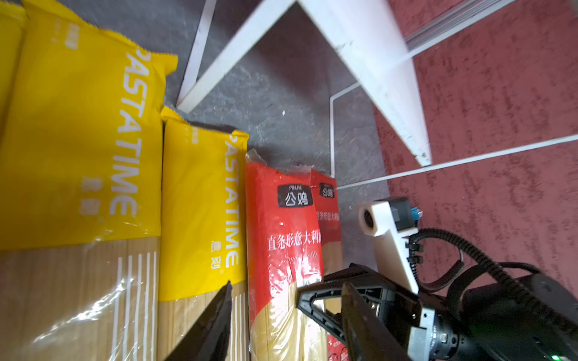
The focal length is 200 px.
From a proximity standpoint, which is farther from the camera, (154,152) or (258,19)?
(154,152)

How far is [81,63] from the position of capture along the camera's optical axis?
136mm

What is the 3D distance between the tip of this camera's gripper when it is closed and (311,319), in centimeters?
12.4

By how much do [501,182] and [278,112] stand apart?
599mm

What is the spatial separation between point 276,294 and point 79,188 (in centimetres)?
15.8

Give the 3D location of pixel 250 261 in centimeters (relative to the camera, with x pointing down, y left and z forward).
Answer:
(7.3, 3.4, 19.0)

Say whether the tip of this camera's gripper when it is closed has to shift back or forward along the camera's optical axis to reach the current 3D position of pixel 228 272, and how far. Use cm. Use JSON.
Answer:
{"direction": "forward", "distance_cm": 8.8}

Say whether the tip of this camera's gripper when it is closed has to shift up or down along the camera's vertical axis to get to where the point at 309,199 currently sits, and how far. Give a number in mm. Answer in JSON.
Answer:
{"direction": "up", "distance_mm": 31}

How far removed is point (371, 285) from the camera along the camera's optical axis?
189 mm

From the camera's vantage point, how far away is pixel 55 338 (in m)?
0.108

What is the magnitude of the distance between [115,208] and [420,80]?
80.1cm

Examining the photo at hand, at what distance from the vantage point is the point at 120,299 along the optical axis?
0.428ft

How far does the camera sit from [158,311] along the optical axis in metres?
0.149

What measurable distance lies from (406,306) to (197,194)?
0.206m

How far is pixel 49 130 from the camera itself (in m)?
0.121

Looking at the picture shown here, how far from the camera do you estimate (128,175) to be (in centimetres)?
14.4

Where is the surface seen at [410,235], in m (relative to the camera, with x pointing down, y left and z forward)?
(0.054, -0.126, 0.208)

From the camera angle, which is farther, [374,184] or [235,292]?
[374,184]

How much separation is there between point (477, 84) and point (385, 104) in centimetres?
59.0

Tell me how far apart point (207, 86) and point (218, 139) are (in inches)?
1.92

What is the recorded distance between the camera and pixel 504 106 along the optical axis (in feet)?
1.681

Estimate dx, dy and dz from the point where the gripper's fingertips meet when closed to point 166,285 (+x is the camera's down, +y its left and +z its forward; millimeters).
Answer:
(26, 92, 59)

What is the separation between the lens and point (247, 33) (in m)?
0.129

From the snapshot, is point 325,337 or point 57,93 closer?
point 57,93

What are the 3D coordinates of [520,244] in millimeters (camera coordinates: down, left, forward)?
(148, -563, 486)

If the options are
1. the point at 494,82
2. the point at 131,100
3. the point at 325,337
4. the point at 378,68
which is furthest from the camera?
the point at 494,82

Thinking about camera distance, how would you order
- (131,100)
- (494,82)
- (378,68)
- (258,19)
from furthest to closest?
1. (494,82)
2. (378,68)
3. (131,100)
4. (258,19)
